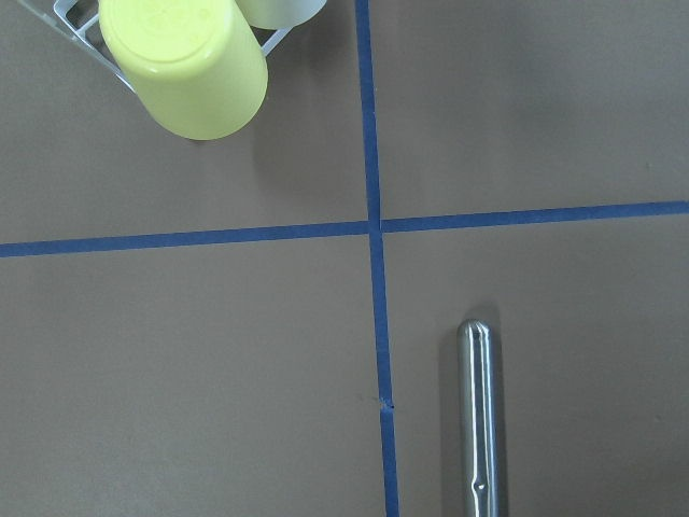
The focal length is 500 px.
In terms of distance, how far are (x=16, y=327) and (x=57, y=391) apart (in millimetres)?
57

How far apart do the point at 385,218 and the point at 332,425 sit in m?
0.16

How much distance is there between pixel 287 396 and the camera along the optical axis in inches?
14.89

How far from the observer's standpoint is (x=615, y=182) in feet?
1.22

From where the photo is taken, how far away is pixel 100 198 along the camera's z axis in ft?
1.22

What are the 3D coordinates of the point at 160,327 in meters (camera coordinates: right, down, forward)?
(-0.138, 0.050, 0.376)

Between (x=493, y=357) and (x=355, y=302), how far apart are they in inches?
4.40

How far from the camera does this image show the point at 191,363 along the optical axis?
377 millimetres

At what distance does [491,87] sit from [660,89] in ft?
0.41

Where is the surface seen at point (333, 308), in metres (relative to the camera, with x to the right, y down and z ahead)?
(-0.009, 0.035, 0.375)

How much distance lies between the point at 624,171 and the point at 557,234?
0.223 feet

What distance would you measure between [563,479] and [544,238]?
0.606ft

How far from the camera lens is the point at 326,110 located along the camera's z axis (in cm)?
36.9

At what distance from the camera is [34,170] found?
1.218 ft

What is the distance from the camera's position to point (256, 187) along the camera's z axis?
0.37 metres

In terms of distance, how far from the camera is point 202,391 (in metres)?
0.38

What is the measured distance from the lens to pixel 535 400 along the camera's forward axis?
0.38 meters

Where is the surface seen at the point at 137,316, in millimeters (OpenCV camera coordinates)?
(-156, 41, 376)
